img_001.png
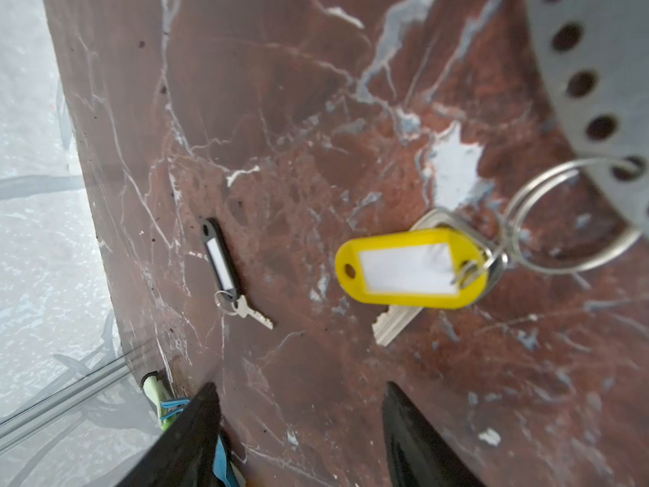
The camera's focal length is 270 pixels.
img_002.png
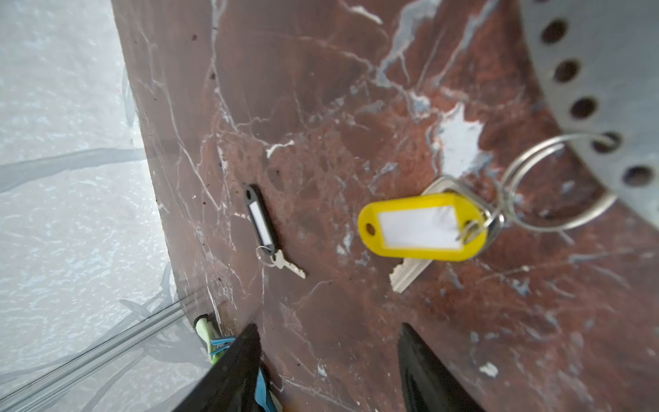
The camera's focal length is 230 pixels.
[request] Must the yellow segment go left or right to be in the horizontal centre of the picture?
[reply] Left
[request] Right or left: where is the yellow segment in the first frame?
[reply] Right
